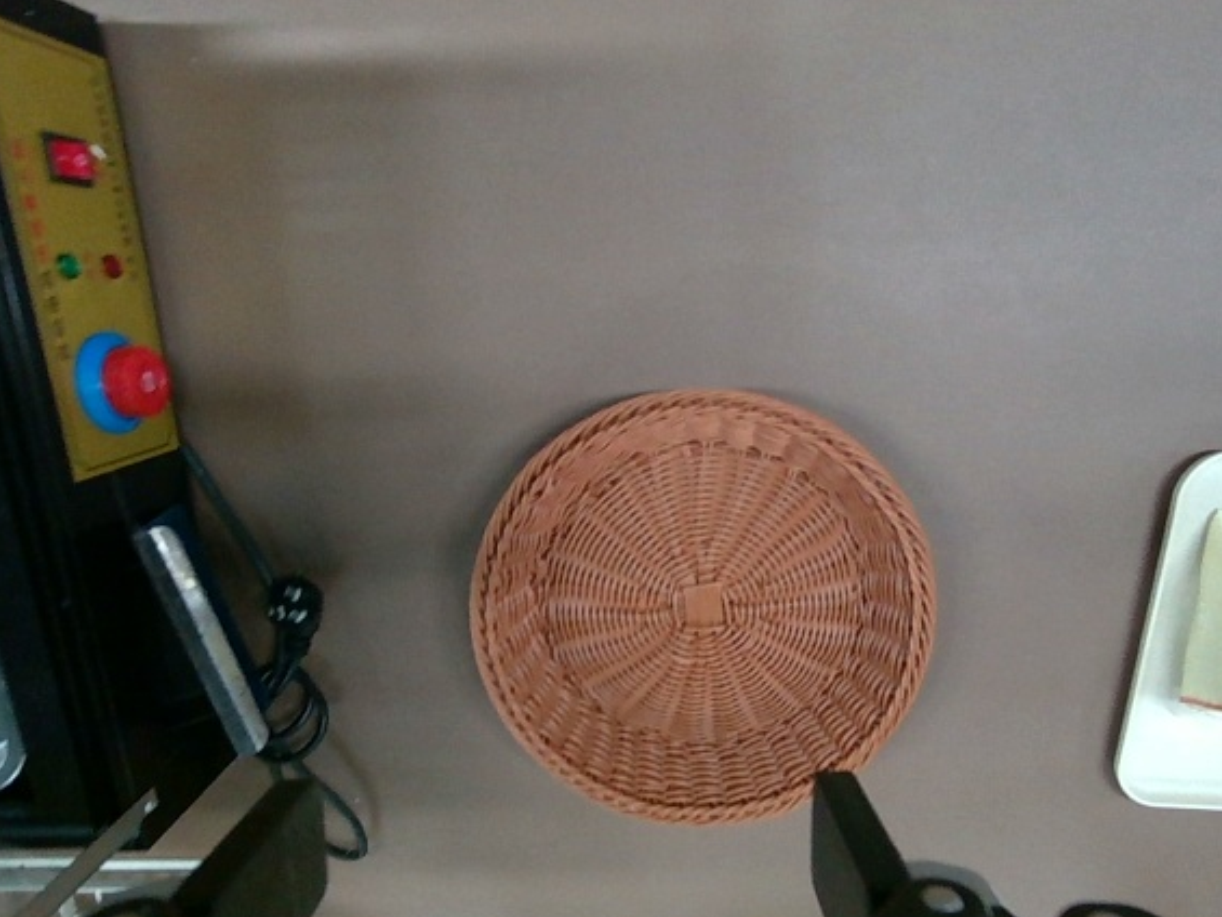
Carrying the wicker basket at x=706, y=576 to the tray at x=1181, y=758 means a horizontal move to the right in the frame.
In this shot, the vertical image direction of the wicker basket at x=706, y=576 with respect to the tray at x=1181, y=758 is up.
